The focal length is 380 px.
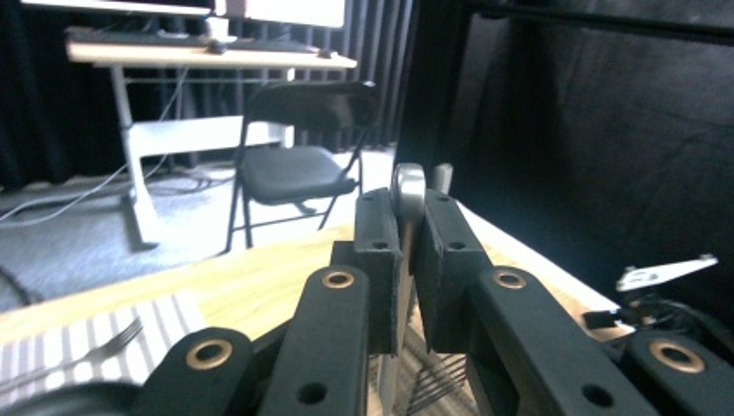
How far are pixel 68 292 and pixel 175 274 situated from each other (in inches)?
43.01

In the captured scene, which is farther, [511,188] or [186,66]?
[511,188]

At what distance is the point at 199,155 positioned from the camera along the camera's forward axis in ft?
7.11

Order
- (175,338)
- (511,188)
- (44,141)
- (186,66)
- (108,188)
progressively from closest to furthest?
(175,338)
(186,66)
(511,188)
(44,141)
(108,188)

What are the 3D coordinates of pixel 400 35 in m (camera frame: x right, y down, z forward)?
(0.227, -1.169, 2.534)

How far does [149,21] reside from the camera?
168.0cm

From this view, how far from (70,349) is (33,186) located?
76.92 inches

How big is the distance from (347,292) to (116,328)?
48.9 centimetres

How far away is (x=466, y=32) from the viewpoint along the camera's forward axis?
4.761 ft

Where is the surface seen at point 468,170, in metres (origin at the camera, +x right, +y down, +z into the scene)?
(0.467, -0.175, 1.738)

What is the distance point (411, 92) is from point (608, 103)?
2.362 ft

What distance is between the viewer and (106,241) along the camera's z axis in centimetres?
154.5

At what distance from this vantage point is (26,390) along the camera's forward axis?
14.32 inches

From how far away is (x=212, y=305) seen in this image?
0.49 m

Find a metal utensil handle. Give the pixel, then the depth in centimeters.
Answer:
(407,186), 9.7 centimeters

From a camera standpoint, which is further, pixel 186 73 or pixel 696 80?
pixel 186 73

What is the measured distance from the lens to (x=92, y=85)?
5.823ft

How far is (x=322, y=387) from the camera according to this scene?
49 millimetres
